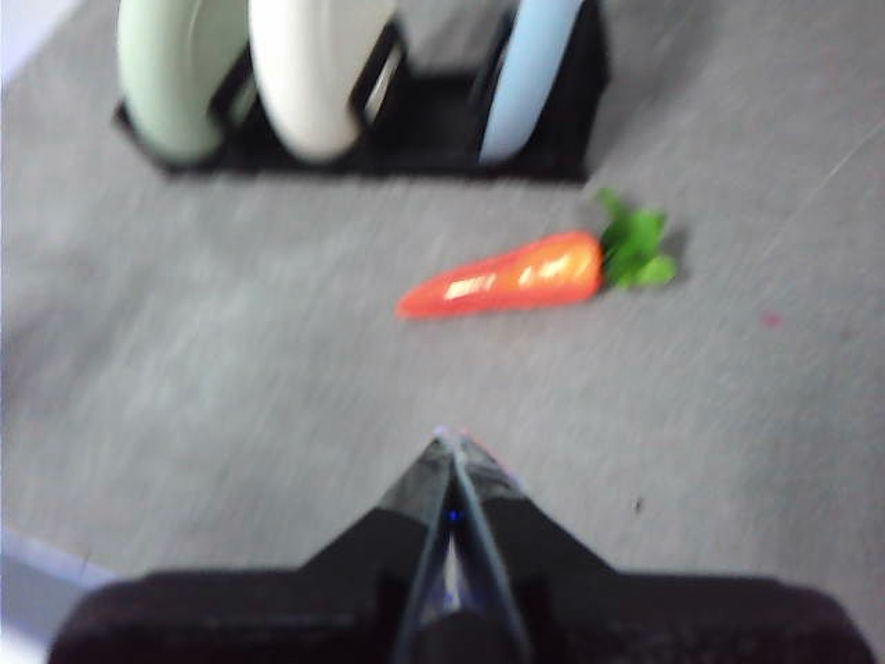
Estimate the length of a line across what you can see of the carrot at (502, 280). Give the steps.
Actual size ≈ 13.5 cm
Edge pixels: (400, 301), (602, 261)
Size in pixels = √((602 − 400)² + (301 − 261)²) = 206 px
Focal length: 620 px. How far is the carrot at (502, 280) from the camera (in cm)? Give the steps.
Distance from the camera = focal length × actual size ÷ size in pixels = 620 × 13.5 ÷ 206 = 40.6 cm
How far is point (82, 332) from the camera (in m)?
0.52
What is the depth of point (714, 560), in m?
0.30
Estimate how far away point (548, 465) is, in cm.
35.2
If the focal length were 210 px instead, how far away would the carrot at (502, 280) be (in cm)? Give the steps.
Distance from the camera = focal length × actual size ÷ size in pixels = 210 × 13.5 ÷ 206 = 13.8 cm
